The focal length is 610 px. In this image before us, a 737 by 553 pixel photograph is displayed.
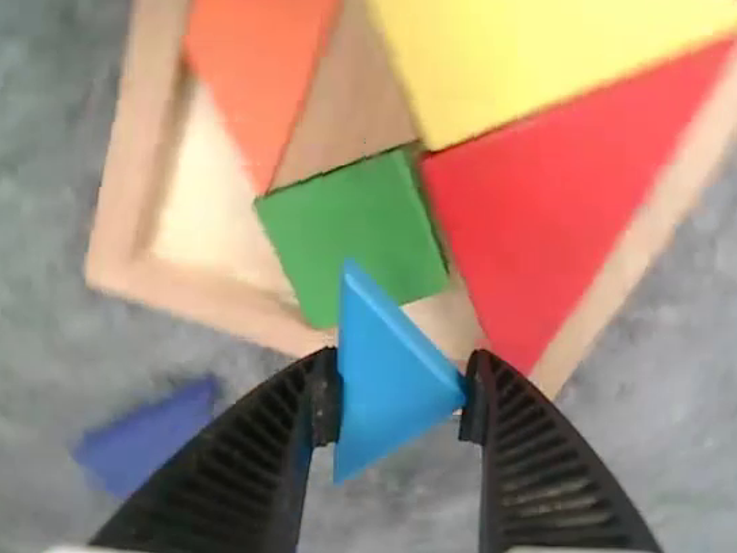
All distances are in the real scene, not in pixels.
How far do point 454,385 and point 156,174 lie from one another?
84mm

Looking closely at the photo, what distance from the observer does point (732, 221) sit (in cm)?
16.1

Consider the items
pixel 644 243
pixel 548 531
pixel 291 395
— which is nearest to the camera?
pixel 548 531

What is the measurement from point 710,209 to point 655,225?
0.81 inches

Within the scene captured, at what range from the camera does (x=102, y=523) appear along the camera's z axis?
206 millimetres

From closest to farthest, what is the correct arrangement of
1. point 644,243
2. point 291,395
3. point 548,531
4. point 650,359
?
1. point 548,531
2. point 291,395
3. point 644,243
4. point 650,359

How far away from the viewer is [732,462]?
20.6cm

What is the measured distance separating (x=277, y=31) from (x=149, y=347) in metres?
0.094

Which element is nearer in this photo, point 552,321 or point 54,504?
point 552,321

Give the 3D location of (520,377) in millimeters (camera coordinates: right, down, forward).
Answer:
(29, 19, 118)

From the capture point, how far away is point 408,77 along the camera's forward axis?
131 mm

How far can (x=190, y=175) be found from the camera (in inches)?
5.87

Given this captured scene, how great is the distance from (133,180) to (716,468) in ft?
0.662

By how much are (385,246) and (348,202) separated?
0.014 meters

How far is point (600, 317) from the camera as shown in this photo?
0.164 metres

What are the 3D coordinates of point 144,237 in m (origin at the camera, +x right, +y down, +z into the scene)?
(-0.055, -0.010, 0.153)

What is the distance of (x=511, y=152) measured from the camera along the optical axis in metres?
0.137

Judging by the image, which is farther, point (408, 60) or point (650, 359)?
point (650, 359)

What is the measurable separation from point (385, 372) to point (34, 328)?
0.105 metres

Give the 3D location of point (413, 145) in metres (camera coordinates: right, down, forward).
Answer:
(0.010, -0.030, 0.138)

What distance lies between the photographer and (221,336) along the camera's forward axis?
173mm

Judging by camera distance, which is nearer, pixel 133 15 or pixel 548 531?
pixel 548 531

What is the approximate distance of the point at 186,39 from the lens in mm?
127
